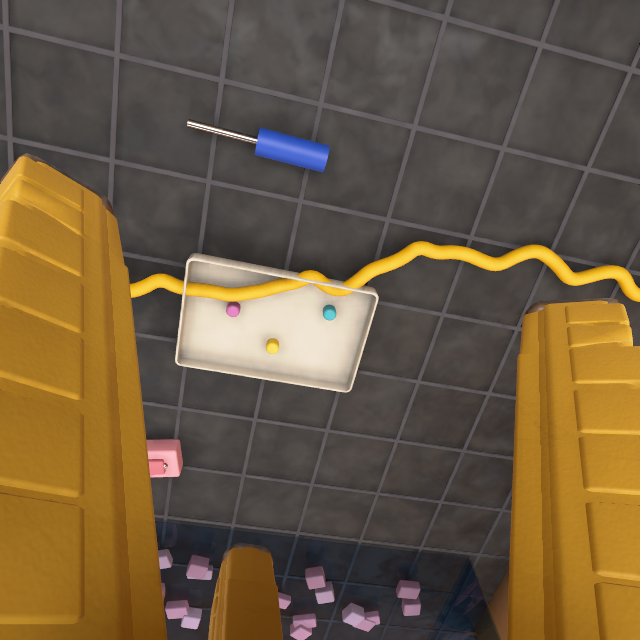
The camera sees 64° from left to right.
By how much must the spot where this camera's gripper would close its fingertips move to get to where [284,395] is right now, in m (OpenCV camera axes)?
(-0.041, 0.083, 0.535)

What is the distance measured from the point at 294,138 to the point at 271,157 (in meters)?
0.030

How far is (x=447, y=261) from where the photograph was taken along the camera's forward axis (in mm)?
598

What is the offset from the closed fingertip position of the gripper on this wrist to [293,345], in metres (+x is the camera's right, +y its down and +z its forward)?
(-0.027, 0.015, 0.494)

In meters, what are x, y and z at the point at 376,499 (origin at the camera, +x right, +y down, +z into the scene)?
(0.084, 0.267, 0.755)

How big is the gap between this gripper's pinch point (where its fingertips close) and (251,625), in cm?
5.8

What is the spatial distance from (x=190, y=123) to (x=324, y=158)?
137 mm

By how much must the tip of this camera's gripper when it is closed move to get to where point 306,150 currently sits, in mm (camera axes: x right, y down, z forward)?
(-8, -187, 374)

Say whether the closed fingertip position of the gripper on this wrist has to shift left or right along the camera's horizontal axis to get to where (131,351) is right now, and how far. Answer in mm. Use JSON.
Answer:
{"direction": "left", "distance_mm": 23}

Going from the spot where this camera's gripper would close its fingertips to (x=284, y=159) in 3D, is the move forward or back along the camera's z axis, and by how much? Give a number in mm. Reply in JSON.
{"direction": "forward", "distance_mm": 380}

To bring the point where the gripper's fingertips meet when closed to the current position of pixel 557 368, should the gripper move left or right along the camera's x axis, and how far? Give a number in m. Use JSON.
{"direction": "right", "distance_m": 0.053}

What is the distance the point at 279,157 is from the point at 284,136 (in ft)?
0.068

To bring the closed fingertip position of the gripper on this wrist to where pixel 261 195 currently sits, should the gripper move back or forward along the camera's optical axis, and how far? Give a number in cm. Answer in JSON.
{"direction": "forward", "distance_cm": 41.5}

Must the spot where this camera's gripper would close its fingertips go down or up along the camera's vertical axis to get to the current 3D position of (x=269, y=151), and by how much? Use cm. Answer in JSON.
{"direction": "up", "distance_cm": 18.6}

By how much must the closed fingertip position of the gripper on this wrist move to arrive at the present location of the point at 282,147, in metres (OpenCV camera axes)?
(-0.031, -0.189, 0.371)

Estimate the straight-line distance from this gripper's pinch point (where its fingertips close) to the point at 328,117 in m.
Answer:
0.448

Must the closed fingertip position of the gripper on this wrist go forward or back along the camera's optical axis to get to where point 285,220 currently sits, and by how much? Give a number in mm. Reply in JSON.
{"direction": "forward", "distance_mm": 432}

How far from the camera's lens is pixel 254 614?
4.86 inches

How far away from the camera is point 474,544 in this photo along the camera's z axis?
32.07 inches

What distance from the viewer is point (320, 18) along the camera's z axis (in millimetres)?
482
